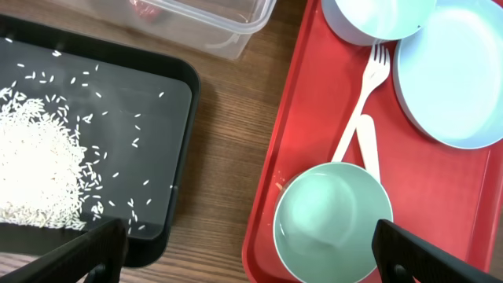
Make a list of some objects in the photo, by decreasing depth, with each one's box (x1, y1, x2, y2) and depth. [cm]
- red tray: [242, 0, 503, 283], 31.4 cm
- light blue plate: [393, 0, 503, 149], 31.2 cm
- light blue bowl: [321, 0, 436, 46], 29.2 cm
- white plastic fork: [332, 45, 391, 162], 28.8 cm
- green bowl: [274, 163, 393, 283], 28.2 cm
- black baking tray: [0, 14, 200, 267], 25.6 cm
- white rice pile: [0, 88, 86, 230], 23.9 cm
- clear plastic container: [48, 0, 276, 59], 18.1 cm

